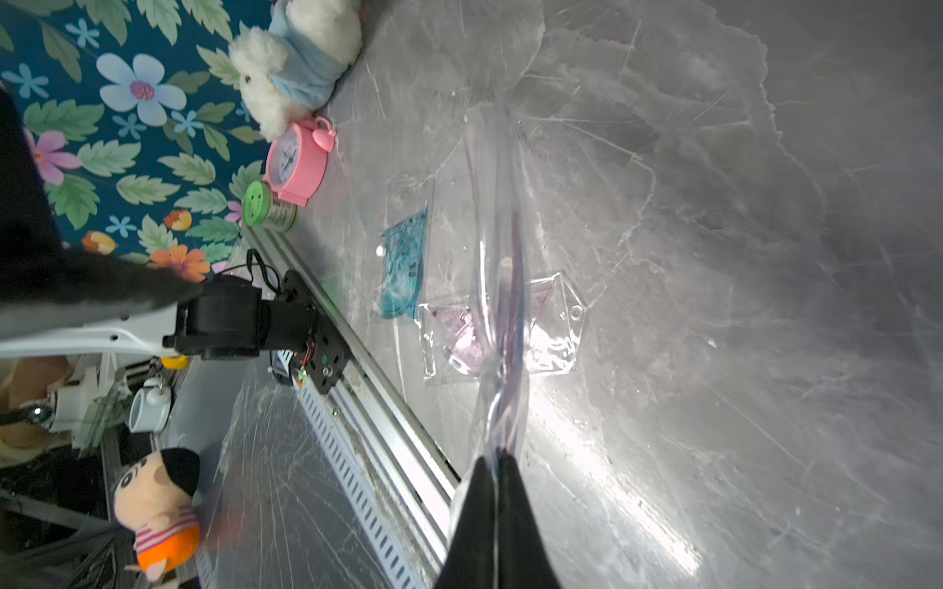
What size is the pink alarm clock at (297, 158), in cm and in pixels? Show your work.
Physical size ~ 13.2 cm
Opposite edges: (283, 200), (311, 120)
Apparent size = sqrt((311 - 283)**2 + (200 - 120)**2) = 85 px
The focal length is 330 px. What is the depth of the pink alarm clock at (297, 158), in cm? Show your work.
Distance = focal length * physical size / apparent size = 330 * 13.2 / 85 = 51.2 cm
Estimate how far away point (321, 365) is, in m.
0.449
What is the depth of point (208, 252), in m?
0.639
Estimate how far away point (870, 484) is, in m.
0.185
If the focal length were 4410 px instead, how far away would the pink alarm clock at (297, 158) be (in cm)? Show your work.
Distance = focal length * physical size / apparent size = 4410 * 13.2 / 85 = 684.8 cm
